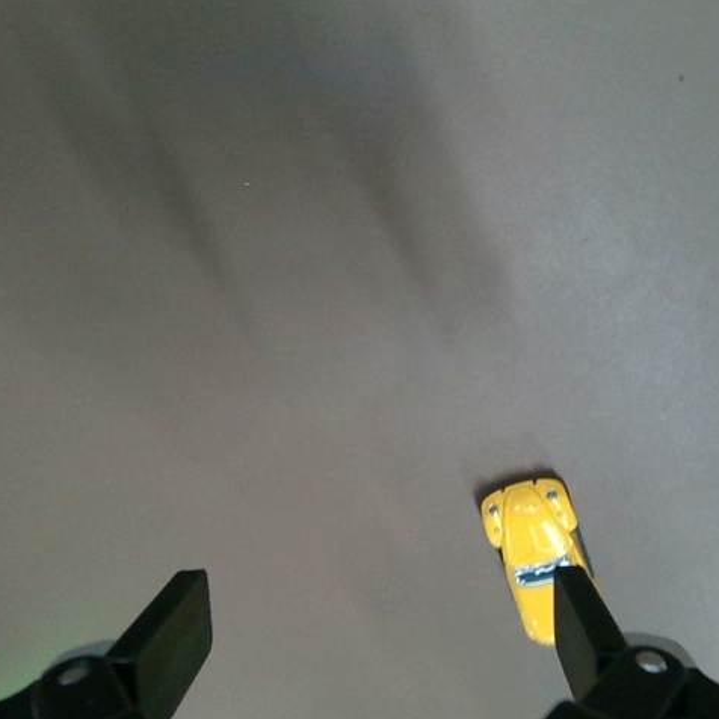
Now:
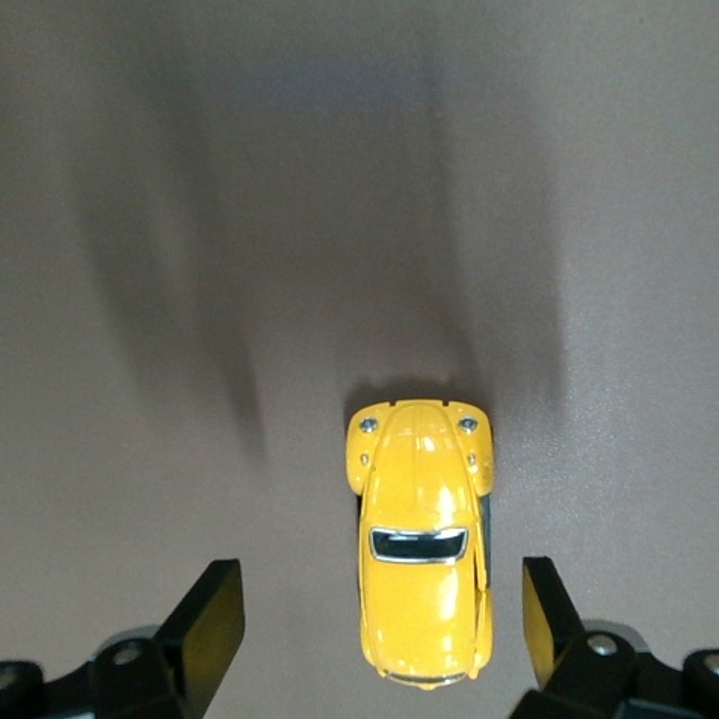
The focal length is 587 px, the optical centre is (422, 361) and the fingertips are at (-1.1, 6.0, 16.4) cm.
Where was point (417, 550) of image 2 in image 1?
[544, 576]
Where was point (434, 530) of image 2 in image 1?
[551, 561]
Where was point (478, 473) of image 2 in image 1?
[565, 521]
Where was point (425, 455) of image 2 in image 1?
[531, 518]
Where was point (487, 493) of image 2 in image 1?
[575, 531]
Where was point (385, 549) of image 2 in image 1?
[525, 578]
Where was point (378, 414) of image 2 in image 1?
[497, 500]
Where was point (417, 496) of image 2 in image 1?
[534, 543]
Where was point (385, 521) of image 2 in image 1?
[520, 562]
